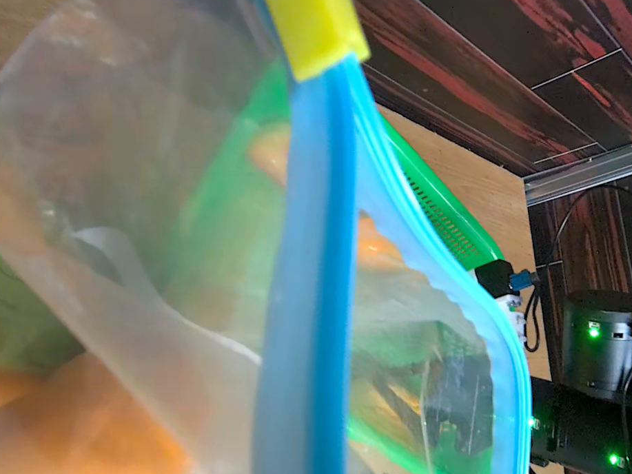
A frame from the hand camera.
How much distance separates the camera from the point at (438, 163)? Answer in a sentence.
The distance between the lens and the point at (438, 163) is 26.6 inches.
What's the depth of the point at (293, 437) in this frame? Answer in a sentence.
The estimated depth of the point at (293, 437) from the camera is 2.8 inches.
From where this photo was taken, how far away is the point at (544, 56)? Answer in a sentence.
The point at (544, 56) is at a depth of 19.9 inches.
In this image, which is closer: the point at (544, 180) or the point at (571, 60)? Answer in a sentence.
Comparing the point at (544, 180) with the point at (571, 60), the nearer to the camera is the point at (571, 60).
